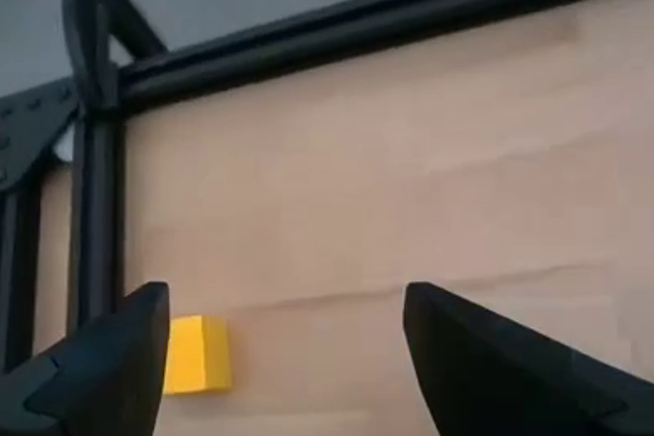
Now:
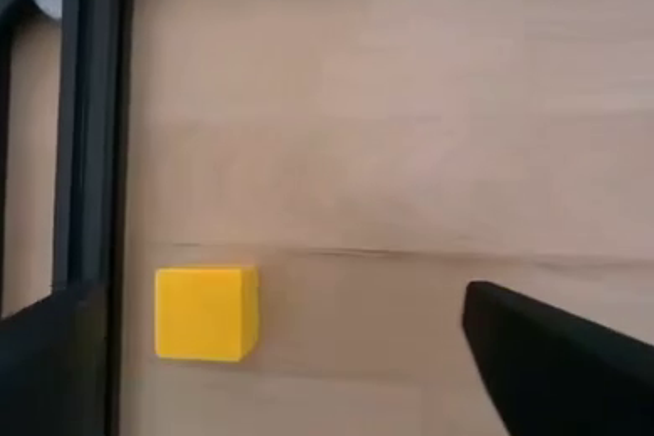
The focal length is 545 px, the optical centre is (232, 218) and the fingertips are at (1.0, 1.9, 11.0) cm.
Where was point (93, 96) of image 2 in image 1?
[94, 210]
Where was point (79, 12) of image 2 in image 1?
[84, 155]
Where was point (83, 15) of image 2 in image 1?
[87, 156]
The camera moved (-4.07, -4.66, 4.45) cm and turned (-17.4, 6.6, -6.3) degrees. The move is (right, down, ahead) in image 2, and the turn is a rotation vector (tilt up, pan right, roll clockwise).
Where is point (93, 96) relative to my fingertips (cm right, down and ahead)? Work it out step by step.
In image 1: (94, 210)
Lens distortion: small
With the camera's turn undone = (94, 210) rotated by (17.4, -6.6, 6.3) degrees = (26, 14)
Shift in y = 14 - 96 = -82 px
Pixels from centre = 14 - 218 = -204 px
Depth = (focal length * move down - pixels from centre * move ahead) / shift = (545 * (-4.66) - (-204) * 4.45) / (-82) = (-2539.7 - (-907.8)) / (-82) = -1631.9 / (-82) = 19.9 cm
Right of the camera = (x - centre x) * depth / focal length = (93 - 232) * 19.9 / 545 = -5.1 cm
Down from the camera = (y - centre y) * depth / focal length = (96 - 218) * 19.9 / 545 = -4.5 cm
From the fingertips = (right, down, depth) - fingertips = (-5.1, -4.5, 19.9) - (1.0, 1.9, 11.0) = (-6.1, -6.4, 8.9) cm
Would the fingertips close on that exact spot? no
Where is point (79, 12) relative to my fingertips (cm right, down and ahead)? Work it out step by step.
In image 1: (84, 155)
Lens distortion: small
With the camera's turn undone = (84, 155) rotated by (17.4, -6.6, 6.3) degrees = (15, -54)
Shift in y = -54 - 12 = -66 px
Pixels from centre = -54 - 218 = -272 px
Depth = (focal length * move down - pixels from centre * move ahead) / shift = (545 * (-4.66) - (-272) * 4.45) / (-66) = (-2539.7 - (-1210.4)) / (-66) = -1329.3 / (-66) = 20.1 cm
Right of the camera = (x - centre x) * depth / focal length = (79 - 232) * 20.1 / 545 = -5.6 cm
Down from the camera = (y - centre y) * depth / focal length = (12 - 218) * 20.1 / 545 = -7.6 cm
From the fingertips = (right, down, depth) - fingertips = (-5.6, -7.6, 20.1) - (1.0, 1.9, 11.0) = (-6.6, -9.5, 9.1) cm
Would the fingertips close on that exact spot? no
